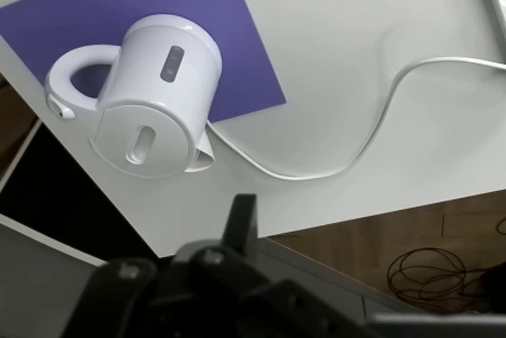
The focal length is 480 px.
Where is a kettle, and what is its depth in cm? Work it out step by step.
Location: (162, 81)
Edges: (45, 85), (212, 101)
Size in the image = √((212 − 45)² + (101 − 85)²) = 168 px
True size ≈ 18.2 cm
Distance = focal length × true size ÷ size in the image = 480 × 18.2 ÷ 168 = 52.0 cm
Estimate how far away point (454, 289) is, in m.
2.334
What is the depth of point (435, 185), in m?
0.847
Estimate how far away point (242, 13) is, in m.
0.619
